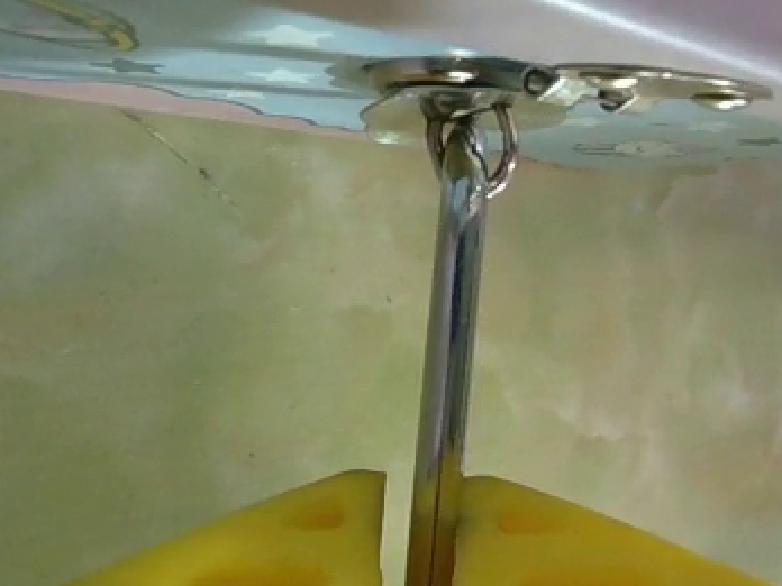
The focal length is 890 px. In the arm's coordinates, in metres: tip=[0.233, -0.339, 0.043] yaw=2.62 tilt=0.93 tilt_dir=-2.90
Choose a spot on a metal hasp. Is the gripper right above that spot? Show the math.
Metal hasp: at (553, 86)
Where the gripper would land: (256, 420)
Error right in the picture ≈ -0.015 m, ignoring height (the point only appears right of the landing spot because of the viewpoint)
Error up in the picture ≈ 0.035 m
Picture right, in the arm's axes = (cos(yaw), sin(yaw)) = (cos(2.62), sin(2.62)) = (-0.867, 0.498)
Picture up, in the arm's axes = (-sin(yaw), cos(yaw)) = (-0.498, -0.867)
Move = error right · picture right + error up · picture up = -0.015 · (-0.867, 0.498) + 0.035 · (-0.498, -0.867) = (-0.004, -0.038) m
New position = tip + move = (0.233, -0.339) + (-0.004, -0.038) = (0.229, -0.377) m
Distance to move = √((-0.004)² + (-0.038)²) = 0.038 m
Lined up (within 0.02 m)? 0.038 ≥ 0.02, so no
